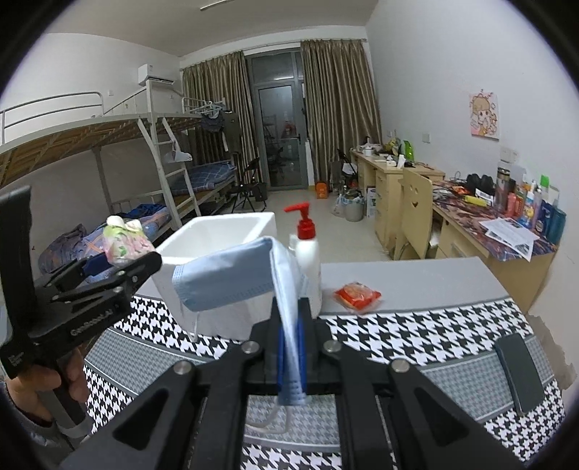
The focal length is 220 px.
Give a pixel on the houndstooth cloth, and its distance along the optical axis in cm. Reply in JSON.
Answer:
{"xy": [415, 325], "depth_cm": 32.4}

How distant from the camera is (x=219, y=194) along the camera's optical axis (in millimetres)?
3275

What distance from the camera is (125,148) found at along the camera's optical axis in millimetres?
2087

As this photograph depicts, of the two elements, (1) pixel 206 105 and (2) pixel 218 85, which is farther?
(2) pixel 218 85

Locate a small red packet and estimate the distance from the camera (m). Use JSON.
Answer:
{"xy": [356, 293], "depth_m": 0.388}

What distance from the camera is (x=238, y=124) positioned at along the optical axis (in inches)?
125.95

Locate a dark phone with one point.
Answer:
(519, 374)

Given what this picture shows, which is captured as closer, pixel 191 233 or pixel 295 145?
pixel 191 233

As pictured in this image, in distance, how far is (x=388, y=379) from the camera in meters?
0.062

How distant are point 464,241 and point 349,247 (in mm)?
1412

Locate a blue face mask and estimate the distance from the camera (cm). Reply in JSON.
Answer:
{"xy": [235, 276], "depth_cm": 14.3}

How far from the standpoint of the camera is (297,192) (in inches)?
149.87

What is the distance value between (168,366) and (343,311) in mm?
328

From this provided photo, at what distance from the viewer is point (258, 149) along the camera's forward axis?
3613 millimetres

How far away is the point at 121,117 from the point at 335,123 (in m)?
3.049

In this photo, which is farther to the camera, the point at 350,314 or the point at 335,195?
the point at 335,195

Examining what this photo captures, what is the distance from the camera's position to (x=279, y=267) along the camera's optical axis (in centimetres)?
11.4

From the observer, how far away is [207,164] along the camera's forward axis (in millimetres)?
3499

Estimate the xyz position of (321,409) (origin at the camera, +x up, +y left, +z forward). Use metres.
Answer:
(-0.212, -0.041, 0.229)

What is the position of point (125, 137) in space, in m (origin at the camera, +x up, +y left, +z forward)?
(1.312, 1.983, 1.883)

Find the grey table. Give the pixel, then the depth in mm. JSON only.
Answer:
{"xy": [415, 278], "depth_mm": 430}

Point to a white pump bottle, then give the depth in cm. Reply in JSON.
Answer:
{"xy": [308, 249], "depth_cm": 32.2}

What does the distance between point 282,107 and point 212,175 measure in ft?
5.537
